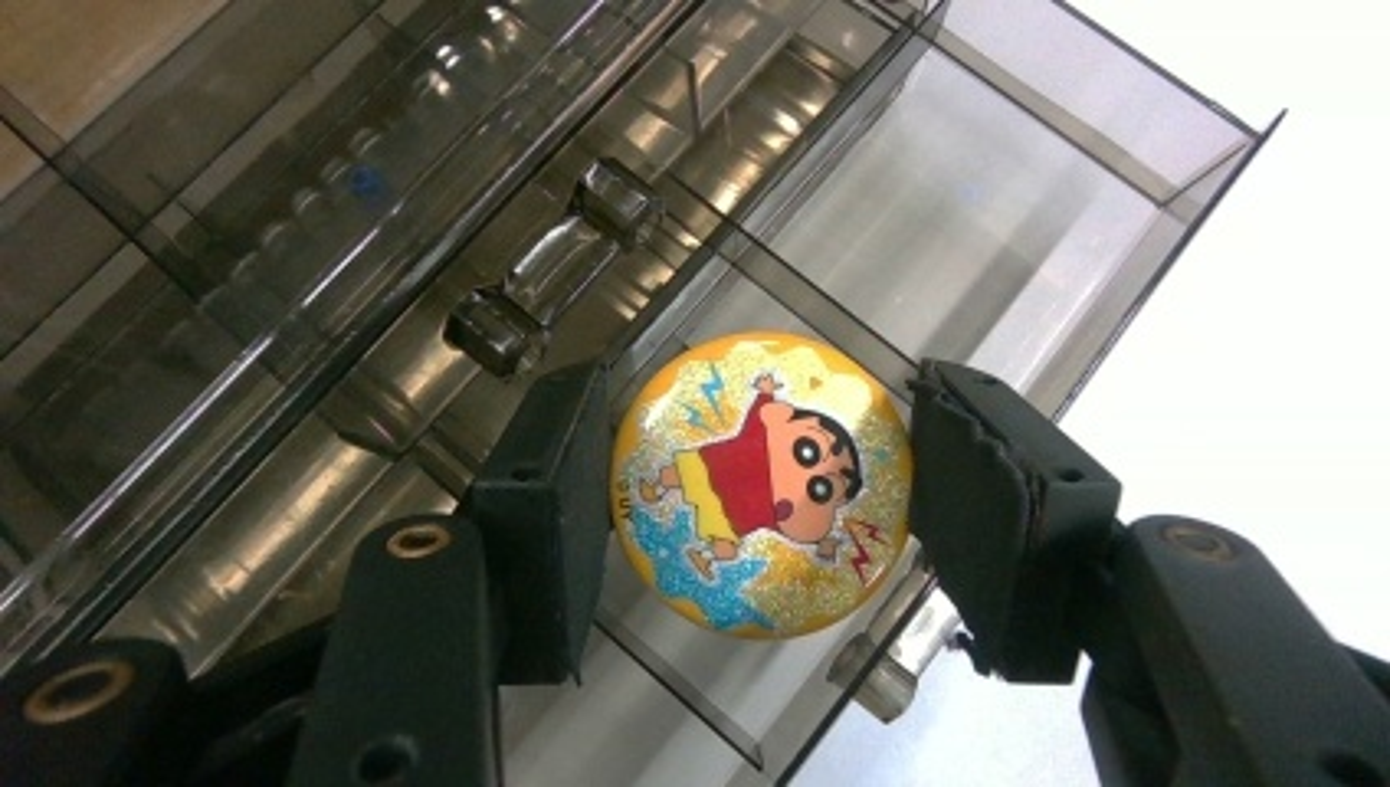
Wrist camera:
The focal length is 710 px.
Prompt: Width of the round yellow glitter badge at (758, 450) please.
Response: 3.7 centimetres

